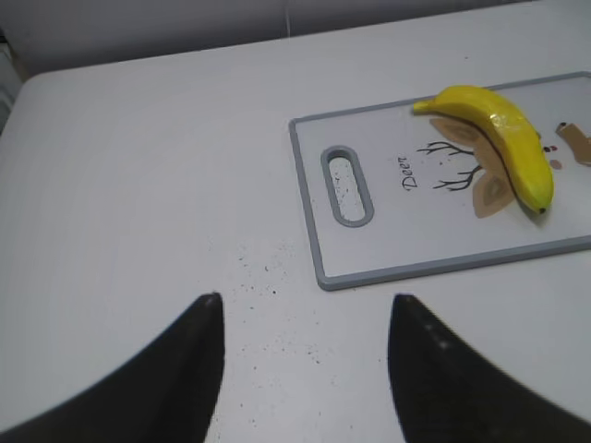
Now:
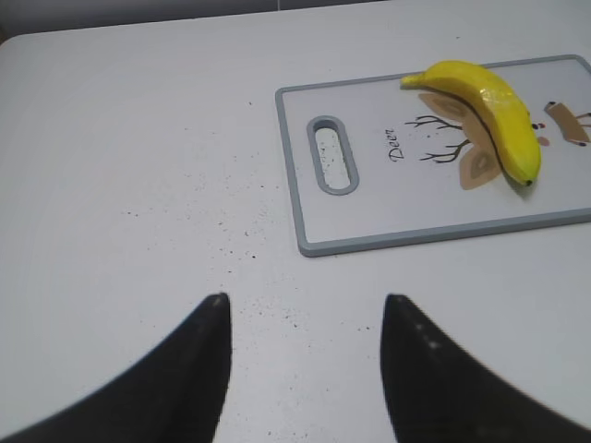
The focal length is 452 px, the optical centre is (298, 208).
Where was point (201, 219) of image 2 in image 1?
[222, 255]
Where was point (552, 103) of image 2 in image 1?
[563, 124]
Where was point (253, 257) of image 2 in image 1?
[274, 292]
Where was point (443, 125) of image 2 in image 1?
[455, 151]
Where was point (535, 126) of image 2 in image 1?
[547, 149]
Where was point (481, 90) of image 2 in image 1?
[491, 116]
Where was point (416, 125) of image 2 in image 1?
[428, 152]
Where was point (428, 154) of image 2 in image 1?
[441, 182]
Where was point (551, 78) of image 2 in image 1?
[562, 98]
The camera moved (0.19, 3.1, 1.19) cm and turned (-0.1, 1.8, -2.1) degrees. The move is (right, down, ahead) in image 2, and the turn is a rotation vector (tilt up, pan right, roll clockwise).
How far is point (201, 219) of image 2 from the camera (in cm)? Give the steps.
Match in image 1: (222, 255)
Lens distortion: small
Without the rotation = (222, 255) rotated by (0.1, -1.8, 2.1) degrees = (206, 251)
Disparity in y = 251 − 219 = 32 px
Pixels from centre = 251 − 208 = 43 px
Depth = (focal length × move down − pixels from centre × move ahead) ÷ disparity = (452 × 3.1 − 43 × 1.19) ÷ 32 = (1401.2 − 51.17) ÷ 32 = 1350.03 ÷ 32 = 42.2 cm
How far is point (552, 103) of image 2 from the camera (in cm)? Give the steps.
Match in image 1: (563, 124)
Lens distortion: small
Without the rotation = (563, 124) rotated by (0.1, -1.8, 2.1) degrees = (547, 134)
Disparity in y = 134 − 103 = 31 px
Pixels from centre = 134 − 208 = -74 px
Depth = (focal length × move down − pixels from centre × move ahead) ÷ disparity = (452 × 3.1 − (-74) × 1.19) ÷ 31 = (1401.2 − (-88.06)) ÷ 31 = 1489.26 ÷ 31 = 48.0 cm
